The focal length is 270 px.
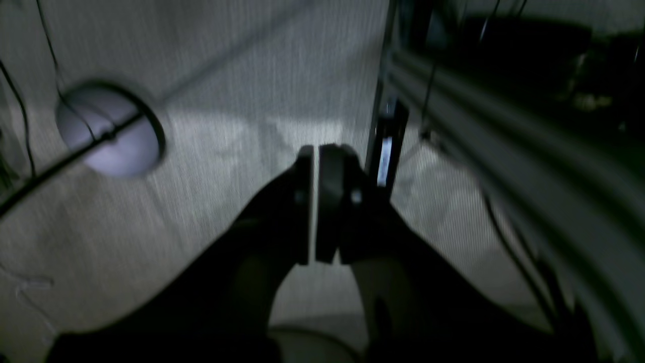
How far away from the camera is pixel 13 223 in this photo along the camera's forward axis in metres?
0.430

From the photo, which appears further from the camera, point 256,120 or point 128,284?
point 128,284

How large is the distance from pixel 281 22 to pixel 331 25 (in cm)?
5.2

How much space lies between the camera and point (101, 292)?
494 millimetres

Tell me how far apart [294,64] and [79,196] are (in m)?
0.376

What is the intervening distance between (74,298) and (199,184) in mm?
385

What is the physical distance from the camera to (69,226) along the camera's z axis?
1.403 ft

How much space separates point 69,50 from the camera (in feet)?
1.039

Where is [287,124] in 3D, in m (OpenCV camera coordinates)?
(-0.049, -0.074, 0.338)

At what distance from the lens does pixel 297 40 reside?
0.294 metres

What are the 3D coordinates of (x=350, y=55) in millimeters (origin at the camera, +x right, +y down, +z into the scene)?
(24, -139, 295)

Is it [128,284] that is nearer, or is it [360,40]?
[360,40]

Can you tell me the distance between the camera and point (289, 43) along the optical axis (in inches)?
11.65

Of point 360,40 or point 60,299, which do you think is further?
point 60,299

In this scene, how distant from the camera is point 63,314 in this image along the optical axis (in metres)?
0.529

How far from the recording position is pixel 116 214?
413mm

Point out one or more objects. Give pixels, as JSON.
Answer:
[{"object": "metal frame rail", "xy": [504, 146]}]

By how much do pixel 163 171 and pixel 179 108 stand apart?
9.6 centimetres
